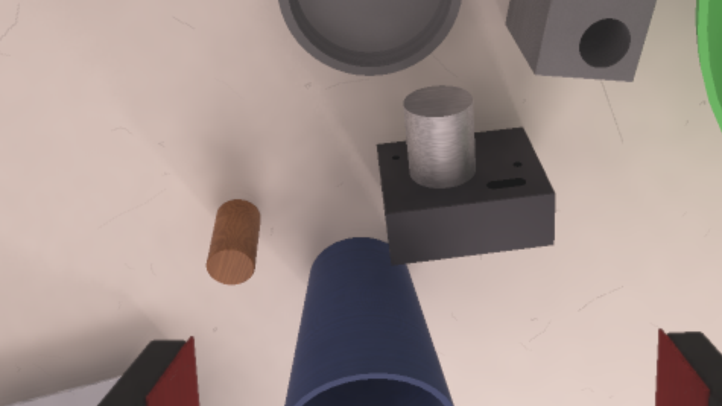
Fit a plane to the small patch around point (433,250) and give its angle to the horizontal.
0 degrees
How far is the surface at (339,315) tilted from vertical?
6 degrees
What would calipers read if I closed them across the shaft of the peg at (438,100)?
31mm
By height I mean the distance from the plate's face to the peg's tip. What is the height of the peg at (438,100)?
36mm
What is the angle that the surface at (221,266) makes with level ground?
0 degrees
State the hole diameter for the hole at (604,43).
21mm
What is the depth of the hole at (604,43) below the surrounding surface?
29mm
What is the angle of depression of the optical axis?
56 degrees
